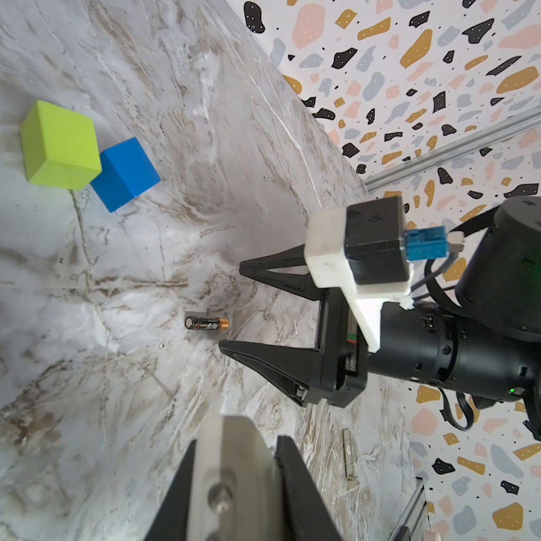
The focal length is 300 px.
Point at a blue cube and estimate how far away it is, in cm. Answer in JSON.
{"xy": [127, 177], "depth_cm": 19.0}
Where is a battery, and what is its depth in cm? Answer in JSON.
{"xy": [196, 323], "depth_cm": 24.3}
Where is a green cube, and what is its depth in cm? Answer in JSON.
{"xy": [58, 134], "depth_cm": 16.1}
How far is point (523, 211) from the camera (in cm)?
16.4
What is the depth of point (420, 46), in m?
0.524
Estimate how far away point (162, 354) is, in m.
0.221
